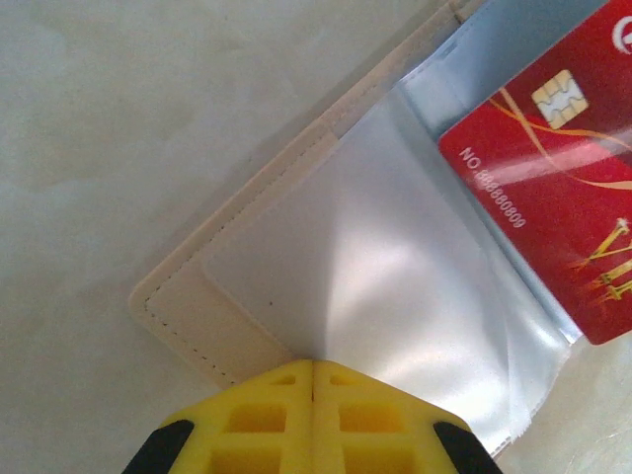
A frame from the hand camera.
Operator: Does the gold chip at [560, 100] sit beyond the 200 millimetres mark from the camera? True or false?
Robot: False.
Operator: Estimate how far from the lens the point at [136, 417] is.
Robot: 86 millimetres.
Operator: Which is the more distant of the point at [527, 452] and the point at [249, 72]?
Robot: The point at [527, 452].
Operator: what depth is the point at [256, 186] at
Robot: 87 millimetres.
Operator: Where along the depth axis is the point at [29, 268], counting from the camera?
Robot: 76 millimetres.
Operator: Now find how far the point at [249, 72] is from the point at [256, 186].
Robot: 24 millimetres.
